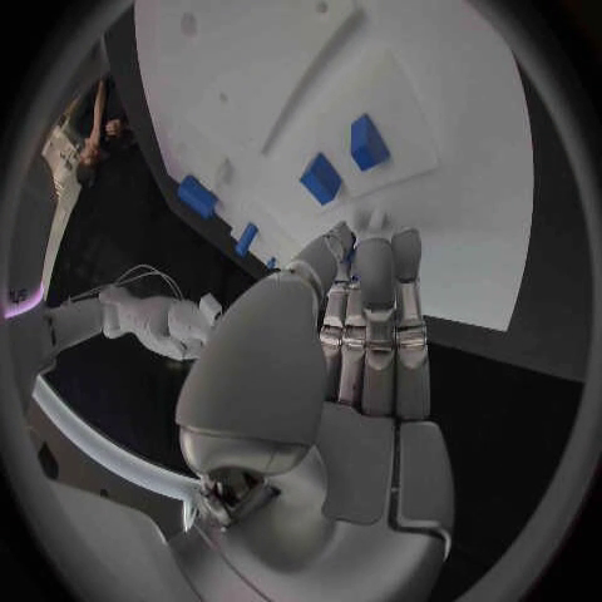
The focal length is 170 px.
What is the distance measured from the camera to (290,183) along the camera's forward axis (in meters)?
0.12

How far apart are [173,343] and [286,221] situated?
29.3cm

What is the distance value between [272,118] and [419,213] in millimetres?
98

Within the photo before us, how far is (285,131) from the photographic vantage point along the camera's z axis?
0.08m

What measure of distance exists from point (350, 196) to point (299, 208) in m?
0.06

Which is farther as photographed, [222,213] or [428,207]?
[222,213]

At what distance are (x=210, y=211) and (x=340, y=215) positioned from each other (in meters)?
0.19

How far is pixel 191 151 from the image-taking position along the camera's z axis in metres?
0.14

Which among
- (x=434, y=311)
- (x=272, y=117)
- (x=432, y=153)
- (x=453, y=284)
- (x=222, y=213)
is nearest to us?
(x=432, y=153)

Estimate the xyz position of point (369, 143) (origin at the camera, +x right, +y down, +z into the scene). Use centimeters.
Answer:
(2.6, -5.0, 5.4)

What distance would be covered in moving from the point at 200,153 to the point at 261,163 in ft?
0.28

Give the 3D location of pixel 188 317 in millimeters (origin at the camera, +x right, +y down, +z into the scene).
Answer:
(-225, 26, 290)

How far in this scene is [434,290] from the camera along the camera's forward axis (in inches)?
5.29

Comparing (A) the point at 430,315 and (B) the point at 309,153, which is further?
(A) the point at 430,315

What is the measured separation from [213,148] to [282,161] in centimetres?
7.8

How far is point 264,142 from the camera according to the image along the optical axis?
0.09m

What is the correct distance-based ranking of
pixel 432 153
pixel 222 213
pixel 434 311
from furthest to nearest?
pixel 222 213, pixel 434 311, pixel 432 153

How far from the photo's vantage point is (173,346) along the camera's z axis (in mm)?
277

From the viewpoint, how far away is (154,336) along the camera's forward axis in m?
0.27

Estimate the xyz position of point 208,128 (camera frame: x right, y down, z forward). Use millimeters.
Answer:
(-79, -115, 101)

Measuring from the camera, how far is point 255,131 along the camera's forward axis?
3.51 inches

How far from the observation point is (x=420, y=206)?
0.267 feet

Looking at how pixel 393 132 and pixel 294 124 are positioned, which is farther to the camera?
pixel 294 124
